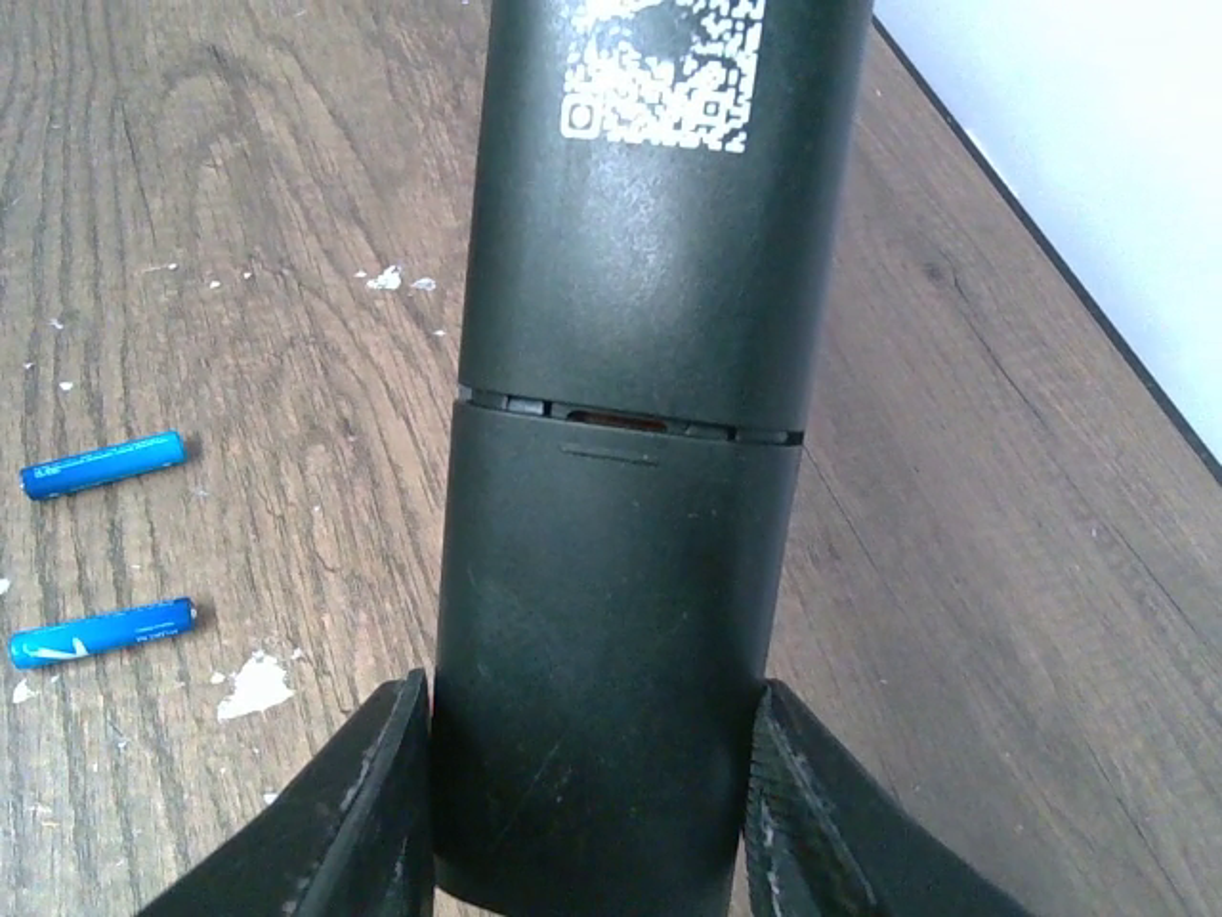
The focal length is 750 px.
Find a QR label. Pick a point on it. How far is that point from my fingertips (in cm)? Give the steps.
Where the fingertips would meet: pixel (619, 727), depth ≈ 9.5 cm
QR label: pixel (659, 71), depth ≈ 7.3 cm
Forward = object depth - fingertip depth = 7.3 - 9.5 = -2.2 cm
Right of the fingertips ≈ 0.4 cm
Down from the fingertips ≈ -7.3 cm
Total distance = sqrt(forward^2 + right^2 + down^2) = sqrt((-2.2)^2 + 0.4^2 + (-7.3)^2) = 7.6 cm
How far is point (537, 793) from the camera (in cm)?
8.3
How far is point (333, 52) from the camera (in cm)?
35.7
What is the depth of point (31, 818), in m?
0.188
